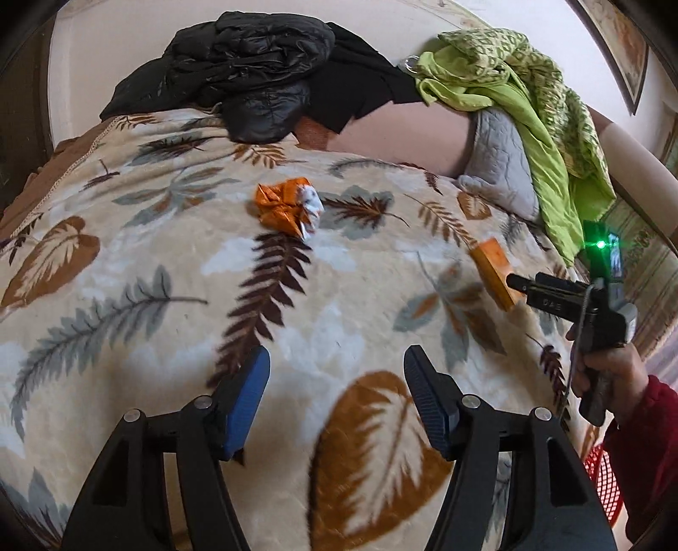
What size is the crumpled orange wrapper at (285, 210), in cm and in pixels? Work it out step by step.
Real size: about 6.1 cm
Opposite edges: (278, 231), (297, 177)
Apparent size = sqrt((297 - 278)^2 + (231 - 177)^2) = 57 px
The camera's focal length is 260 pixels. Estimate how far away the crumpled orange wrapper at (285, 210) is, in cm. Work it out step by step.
Depth = focal length * real size / apparent size = 260 * 6.1 / 57 = 27.8 cm
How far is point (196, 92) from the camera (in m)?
0.350
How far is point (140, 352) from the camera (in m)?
0.146
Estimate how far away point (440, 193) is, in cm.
49.5
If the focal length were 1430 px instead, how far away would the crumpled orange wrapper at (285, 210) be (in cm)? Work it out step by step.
Depth = focal length * real size / apparent size = 1430 * 6.1 / 57 = 153.0 cm
